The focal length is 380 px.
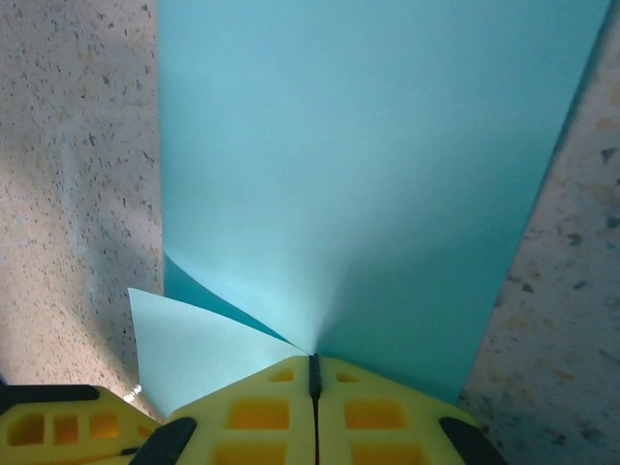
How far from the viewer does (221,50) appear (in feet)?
0.303

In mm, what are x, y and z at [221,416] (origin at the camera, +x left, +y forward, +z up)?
(15, 64, -31)

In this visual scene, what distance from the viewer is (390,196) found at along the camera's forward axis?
7.3 centimetres

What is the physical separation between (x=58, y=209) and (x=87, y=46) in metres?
0.085

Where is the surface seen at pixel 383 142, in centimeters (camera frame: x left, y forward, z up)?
(-1.4, 7.2, 1.8)

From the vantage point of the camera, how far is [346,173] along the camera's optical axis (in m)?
0.078

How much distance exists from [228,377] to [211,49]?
0.096 metres

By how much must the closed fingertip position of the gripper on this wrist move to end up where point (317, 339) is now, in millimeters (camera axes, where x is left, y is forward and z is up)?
(0, 0, 9)

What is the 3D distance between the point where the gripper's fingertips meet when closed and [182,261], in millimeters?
59

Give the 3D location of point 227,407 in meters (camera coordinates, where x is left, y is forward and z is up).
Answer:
(0.015, 0.067, -0.030)

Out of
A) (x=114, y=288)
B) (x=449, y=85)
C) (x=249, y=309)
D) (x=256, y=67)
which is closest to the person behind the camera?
(x=449, y=85)

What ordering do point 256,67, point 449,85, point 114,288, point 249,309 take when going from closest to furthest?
point 449,85
point 256,67
point 249,309
point 114,288

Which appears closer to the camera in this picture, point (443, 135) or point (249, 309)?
point (443, 135)

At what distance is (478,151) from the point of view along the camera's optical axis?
6.2 cm

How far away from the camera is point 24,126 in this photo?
0.611 ft

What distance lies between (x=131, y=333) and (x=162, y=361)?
23 mm

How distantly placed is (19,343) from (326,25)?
337 millimetres

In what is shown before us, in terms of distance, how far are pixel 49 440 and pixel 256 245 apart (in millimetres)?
97

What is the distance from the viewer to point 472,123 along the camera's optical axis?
6.1cm

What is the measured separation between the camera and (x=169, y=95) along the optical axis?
0.358 ft

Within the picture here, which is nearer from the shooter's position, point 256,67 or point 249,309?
point 256,67

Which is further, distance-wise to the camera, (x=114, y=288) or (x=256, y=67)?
(x=114, y=288)

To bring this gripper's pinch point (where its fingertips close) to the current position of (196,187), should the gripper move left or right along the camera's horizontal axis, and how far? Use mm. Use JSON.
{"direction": "left", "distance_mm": 35}

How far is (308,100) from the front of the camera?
80 millimetres

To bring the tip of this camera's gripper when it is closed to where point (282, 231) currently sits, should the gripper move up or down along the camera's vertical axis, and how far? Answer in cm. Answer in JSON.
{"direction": "up", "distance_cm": 3.6}

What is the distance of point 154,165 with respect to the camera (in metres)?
0.121

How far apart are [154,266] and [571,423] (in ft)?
0.410
